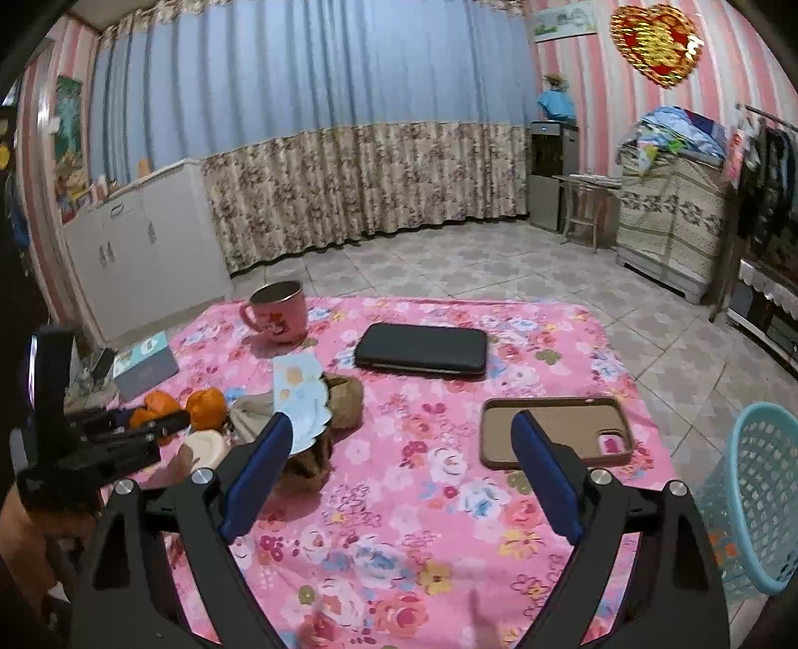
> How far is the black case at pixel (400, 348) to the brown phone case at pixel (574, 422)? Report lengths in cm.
21.0
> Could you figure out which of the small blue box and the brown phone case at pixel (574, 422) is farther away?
small blue box
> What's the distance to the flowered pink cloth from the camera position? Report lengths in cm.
17.0
